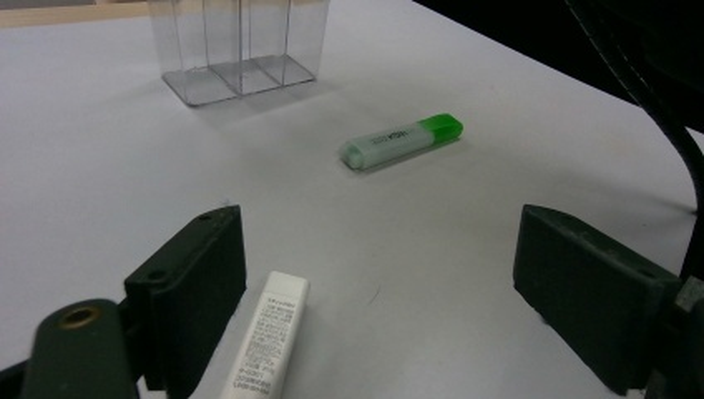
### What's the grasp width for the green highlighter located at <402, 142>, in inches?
0.9 inches

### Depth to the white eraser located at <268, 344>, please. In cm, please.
14.1 centimeters

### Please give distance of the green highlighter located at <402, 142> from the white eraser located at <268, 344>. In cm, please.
18.4 centimeters

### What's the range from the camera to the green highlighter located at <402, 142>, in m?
0.277 meters

